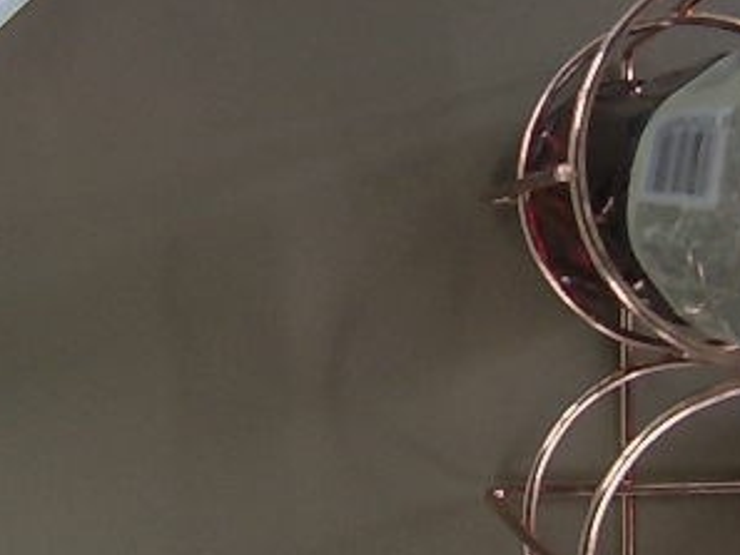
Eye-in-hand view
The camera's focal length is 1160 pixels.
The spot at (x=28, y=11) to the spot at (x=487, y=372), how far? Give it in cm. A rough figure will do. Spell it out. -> eighteen centimetres
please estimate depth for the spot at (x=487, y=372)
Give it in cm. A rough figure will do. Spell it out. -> thirty-five centimetres
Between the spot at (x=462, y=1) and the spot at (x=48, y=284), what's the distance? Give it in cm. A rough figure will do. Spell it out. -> fifteen centimetres
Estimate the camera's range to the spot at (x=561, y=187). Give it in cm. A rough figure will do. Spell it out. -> thirty-two centimetres
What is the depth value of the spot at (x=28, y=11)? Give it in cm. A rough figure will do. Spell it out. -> thirty-five centimetres
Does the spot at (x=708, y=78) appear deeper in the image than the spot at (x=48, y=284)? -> no
